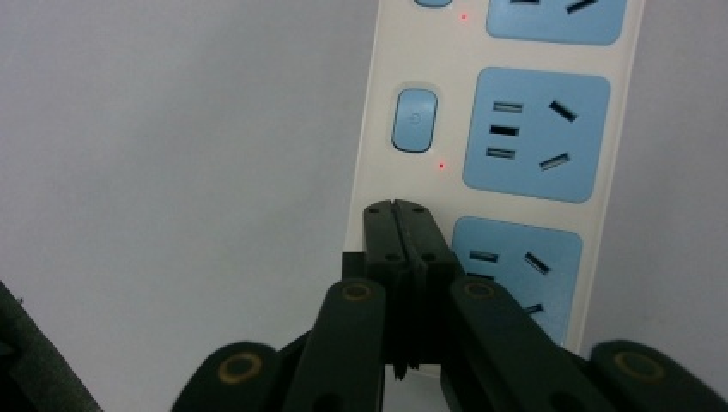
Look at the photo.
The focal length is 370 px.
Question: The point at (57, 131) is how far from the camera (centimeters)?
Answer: 17 cm.

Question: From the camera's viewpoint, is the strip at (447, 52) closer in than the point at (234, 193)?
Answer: Yes.

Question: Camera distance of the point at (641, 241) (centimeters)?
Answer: 13 cm.

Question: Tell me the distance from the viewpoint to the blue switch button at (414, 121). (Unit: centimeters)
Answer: 11 cm.

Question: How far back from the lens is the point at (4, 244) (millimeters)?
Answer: 175 mm.

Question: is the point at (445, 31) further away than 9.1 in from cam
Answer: No.

